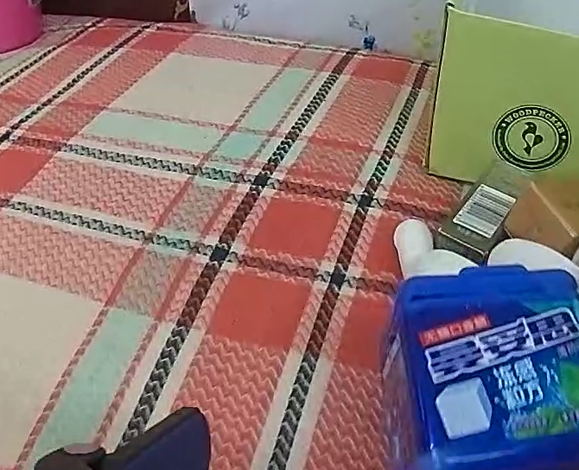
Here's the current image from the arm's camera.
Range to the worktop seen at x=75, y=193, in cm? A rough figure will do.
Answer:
30 cm from the camera.
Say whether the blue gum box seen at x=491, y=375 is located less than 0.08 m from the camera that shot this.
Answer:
nope
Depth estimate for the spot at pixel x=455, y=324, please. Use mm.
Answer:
Around 161 mm.
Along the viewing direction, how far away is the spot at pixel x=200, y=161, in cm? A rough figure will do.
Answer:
Looks like 32 cm.
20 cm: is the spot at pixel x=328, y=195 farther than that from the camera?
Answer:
yep
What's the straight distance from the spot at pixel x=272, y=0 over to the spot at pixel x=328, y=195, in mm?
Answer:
That's roughly 208 mm.
